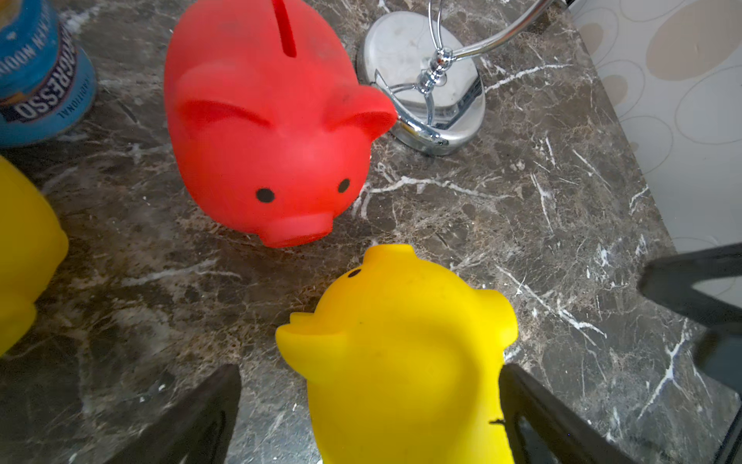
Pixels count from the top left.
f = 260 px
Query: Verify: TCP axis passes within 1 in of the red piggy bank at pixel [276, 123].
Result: No
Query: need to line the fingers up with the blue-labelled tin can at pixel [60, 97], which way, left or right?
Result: Left
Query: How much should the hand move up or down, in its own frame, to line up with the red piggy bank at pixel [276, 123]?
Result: Up: 7.8 cm
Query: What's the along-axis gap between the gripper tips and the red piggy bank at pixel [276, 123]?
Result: 4.2 cm
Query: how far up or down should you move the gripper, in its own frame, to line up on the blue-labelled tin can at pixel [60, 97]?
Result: Up: 8.5 cm
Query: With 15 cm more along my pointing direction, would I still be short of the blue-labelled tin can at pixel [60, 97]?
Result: No
